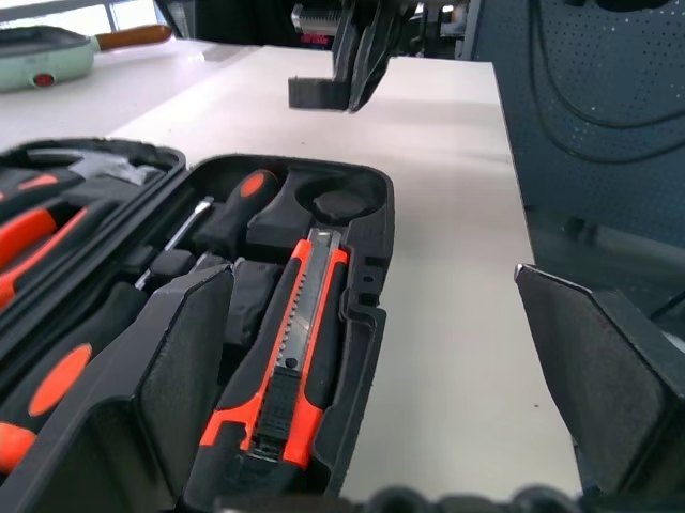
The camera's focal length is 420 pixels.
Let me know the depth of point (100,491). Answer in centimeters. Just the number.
6
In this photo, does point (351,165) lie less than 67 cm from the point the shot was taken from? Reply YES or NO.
YES
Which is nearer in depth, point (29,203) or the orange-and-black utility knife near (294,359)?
orange-and-black utility knife near (294,359)
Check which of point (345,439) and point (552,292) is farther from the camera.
point (345,439)
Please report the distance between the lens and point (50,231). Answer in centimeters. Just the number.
25
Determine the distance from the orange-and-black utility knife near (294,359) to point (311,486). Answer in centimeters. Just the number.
5
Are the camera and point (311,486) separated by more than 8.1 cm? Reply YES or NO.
YES
